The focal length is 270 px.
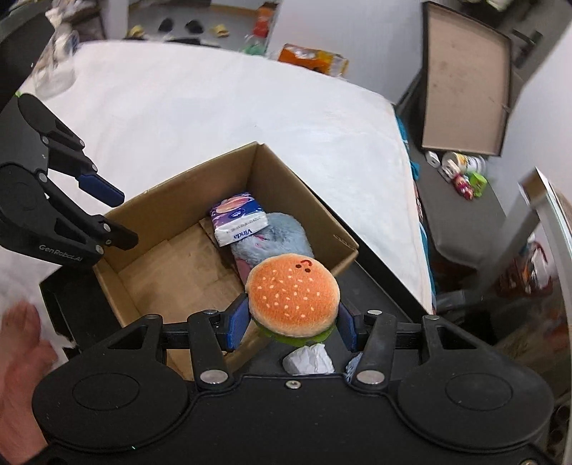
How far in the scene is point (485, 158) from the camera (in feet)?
2.159

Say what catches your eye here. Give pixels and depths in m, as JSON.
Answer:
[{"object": "tissue pack", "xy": [238, 225], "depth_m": 0.247}]

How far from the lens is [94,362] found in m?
0.051

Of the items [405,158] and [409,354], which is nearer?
[409,354]

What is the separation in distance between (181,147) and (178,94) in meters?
0.163

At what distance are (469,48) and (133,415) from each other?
877mm

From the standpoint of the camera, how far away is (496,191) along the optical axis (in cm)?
70.8

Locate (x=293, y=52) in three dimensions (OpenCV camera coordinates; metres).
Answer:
(0.002, -0.912, 1.094)

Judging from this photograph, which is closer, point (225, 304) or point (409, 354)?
point (225, 304)

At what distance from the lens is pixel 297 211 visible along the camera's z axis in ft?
0.890

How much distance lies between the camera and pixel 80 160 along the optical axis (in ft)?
0.489

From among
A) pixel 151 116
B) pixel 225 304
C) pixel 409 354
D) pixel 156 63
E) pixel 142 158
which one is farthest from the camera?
pixel 156 63

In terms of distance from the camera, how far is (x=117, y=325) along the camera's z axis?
22.6 centimetres

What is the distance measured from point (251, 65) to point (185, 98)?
224mm

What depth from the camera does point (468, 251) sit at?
19.23 inches

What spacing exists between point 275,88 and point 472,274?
612 millimetres

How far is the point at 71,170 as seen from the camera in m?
0.147

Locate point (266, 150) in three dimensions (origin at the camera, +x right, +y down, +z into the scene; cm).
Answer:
(-2.7, -9.0, 26.5)
